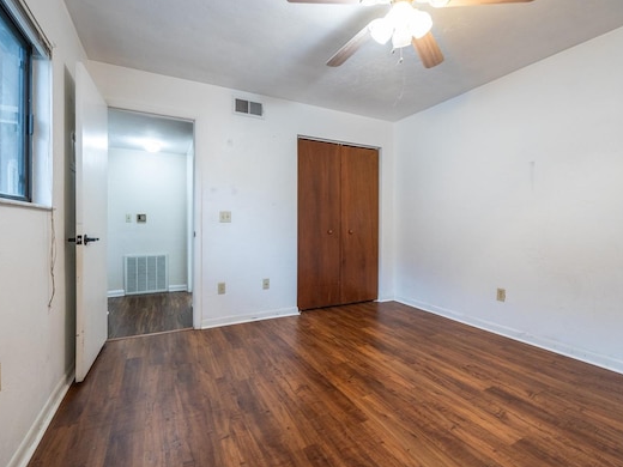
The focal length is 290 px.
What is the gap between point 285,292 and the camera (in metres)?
3.25

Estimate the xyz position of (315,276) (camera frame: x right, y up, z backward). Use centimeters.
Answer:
(5, -50, -347)

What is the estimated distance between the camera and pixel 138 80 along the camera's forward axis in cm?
250

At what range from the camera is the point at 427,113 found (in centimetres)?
339

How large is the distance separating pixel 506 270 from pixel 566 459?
5.43 ft

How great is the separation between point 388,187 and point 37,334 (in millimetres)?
3617

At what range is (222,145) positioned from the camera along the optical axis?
2846 millimetres

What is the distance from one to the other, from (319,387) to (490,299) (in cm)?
196

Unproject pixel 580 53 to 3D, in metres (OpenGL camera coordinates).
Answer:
(2.01, 1.36, -2.14)

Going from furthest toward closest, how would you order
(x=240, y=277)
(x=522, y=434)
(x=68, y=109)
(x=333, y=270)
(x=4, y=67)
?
(x=333, y=270), (x=240, y=277), (x=68, y=109), (x=522, y=434), (x=4, y=67)

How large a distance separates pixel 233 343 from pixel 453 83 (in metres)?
3.13

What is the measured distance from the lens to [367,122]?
369 cm

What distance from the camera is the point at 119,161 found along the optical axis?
423 cm

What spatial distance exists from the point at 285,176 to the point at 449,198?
71.8 inches

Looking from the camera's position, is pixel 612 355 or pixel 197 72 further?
pixel 197 72

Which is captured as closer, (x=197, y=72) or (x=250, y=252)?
(x=197, y=72)

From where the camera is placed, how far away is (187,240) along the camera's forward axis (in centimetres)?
462

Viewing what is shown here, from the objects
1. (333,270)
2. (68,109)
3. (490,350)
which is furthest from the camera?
(333,270)

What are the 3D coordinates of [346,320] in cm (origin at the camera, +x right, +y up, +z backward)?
(37, -92, -308)

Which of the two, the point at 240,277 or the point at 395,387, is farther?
the point at 240,277

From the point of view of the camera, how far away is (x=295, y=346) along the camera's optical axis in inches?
94.3

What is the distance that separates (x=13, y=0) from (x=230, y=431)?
2.13 meters

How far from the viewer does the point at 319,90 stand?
2890mm
